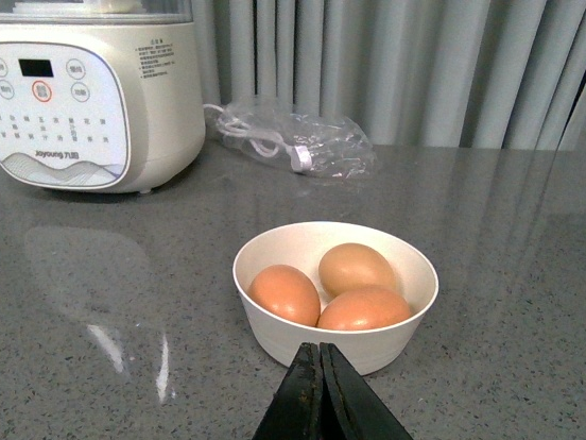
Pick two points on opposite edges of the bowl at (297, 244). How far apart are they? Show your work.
Real span ≈ 11.0 cm
Opposite edges: (236, 285), (429, 307)
Apparent span = sqrt((429 - 236)^2 + (307 - 285)^2) = 194 px
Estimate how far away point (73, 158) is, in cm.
40.9
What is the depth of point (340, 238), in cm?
30.0
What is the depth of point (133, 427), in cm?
21.1
